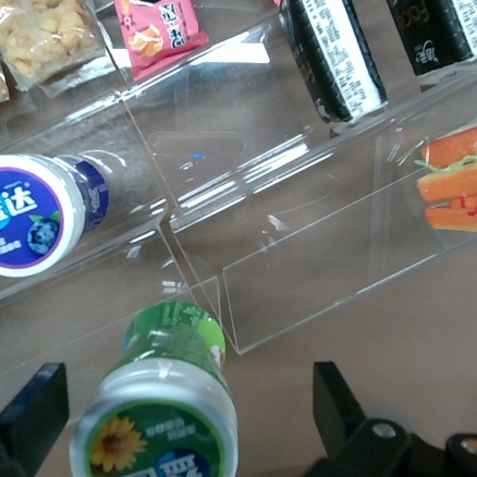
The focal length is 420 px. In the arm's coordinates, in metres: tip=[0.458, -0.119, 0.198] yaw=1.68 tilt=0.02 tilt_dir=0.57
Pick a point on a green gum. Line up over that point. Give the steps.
Green gum: at (159, 419)
Going straight down, the gripper lands at: (194, 366)
Offset right in the picture: about -0.010 m
Offset up in the picture: about -0.005 m
Picture right, in the arm's axes = (cos(yaw), sin(yaw)) = (cos(1.68), sin(1.68)) = (-0.109, 0.994)
Picture up, in the arm's axes = (-sin(yaw), cos(yaw)) = (-0.994, -0.109)
Move = offset right * picture right + offset up * picture up = -0.010 * (-0.109, 0.994) + (-0.005) * (-0.994, -0.109) = (0.006, -0.009) m
Target = tip + move = (0.458, -0.119) + (0.006, -0.009) = (0.464, -0.128) m
Length of the move = sqrt(0.006^2 + (-0.009)^2) = 0.011 m
Lined up to begin with (within 0.02 m)? 0.011 < 0.02, so yes
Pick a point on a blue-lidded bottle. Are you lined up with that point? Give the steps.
Blue-lidded bottle: at (21, 215)
Going straight down, the gripper lands at: (194, 366)
Offset right in the picture: about -0.076 m
Offset up in the picture: about 0.055 m
Picture right, in the arm's axes = (cos(yaw), sin(yaw)) = (cos(1.68), sin(1.68)) = (-0.109, 0.994)
Picture up, in the arm's axes = (-sin(yaw), cos(yaw)) = (-0.994, -0.109)
Move = offset right * picture right + offset up * picture up = -0.076 * (-0.109, 0.994) + 0.055 * (-0.994, -0.109) = (-0.046, -0.082) m
Target = tip + move = (0.458, -0.119) + (-0.046, -0.082) = (0.412, -0.201) m
Length of the move = sqrt((-0.046)^2 + (-0.082)^2) = 0.094 m
Lined up (within 0.02 m)? 0.094 >= 0.02, so no
